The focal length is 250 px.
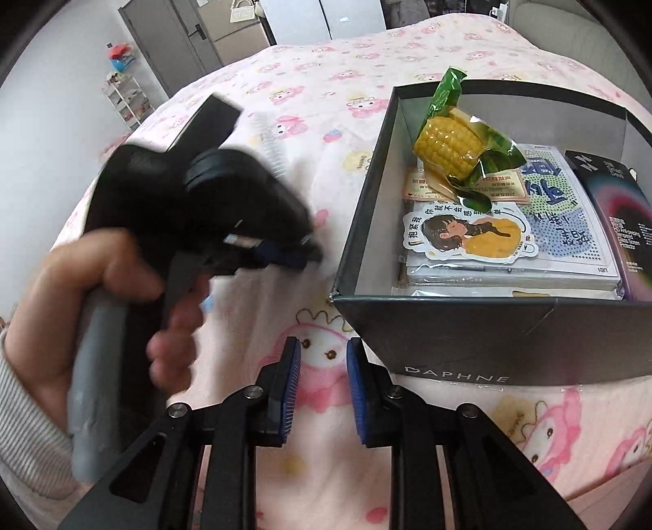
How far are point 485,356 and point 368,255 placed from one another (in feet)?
0.244

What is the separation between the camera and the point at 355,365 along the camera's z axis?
4.03 inches

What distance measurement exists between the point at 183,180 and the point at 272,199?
1.63 inches

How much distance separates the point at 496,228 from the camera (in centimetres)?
13.8

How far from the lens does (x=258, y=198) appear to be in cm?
10.4

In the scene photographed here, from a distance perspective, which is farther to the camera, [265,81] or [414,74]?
[265,81]

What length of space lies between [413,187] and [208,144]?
161 millimetres

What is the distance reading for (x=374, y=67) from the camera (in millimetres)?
449

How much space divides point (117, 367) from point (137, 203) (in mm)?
58

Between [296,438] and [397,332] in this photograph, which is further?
[296,438]

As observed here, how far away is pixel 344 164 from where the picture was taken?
270 mm

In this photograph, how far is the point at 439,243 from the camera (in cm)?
15.1

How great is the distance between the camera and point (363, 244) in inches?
4.19

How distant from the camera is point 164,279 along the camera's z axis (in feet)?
0.290

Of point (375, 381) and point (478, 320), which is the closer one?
point (478, 320)

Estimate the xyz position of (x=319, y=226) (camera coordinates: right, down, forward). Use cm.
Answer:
(-0.3, -4.8, 22.8)

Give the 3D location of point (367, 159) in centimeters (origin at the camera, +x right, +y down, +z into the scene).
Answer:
(5.3, -14.0, 26.8)

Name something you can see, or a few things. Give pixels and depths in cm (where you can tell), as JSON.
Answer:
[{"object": "black packet", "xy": [624, 212]}, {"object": "dark grey box", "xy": [469, 338], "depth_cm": 8.4}, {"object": "packed corn cob", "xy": [452, 143], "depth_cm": 14.2}]
